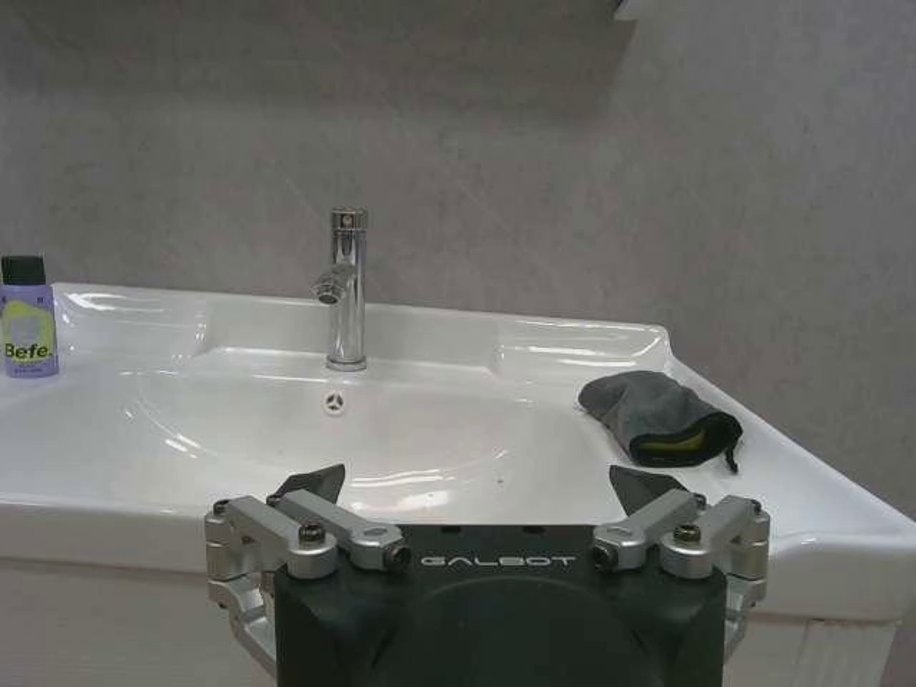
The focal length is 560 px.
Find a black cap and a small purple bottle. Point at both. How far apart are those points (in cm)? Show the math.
Black cap: at (23, 271), depth: about 54.9 cm
Small purple bottle: at (26, 299), depth: about 55.0 cm
Offset across the image: about 2.8 cm
Depth offset = 55.0 - 54.9 = 0.1 cm
Straight-line distance = sqrt(offset across the image^2 + depth offset^2) = sqrt(2.8^2 + 0.1^2) = 2.8 cm
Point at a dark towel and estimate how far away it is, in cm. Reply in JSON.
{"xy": [660, 421], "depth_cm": 47.6}
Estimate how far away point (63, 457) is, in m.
0.514
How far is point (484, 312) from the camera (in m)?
0.743
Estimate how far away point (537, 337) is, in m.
0.717
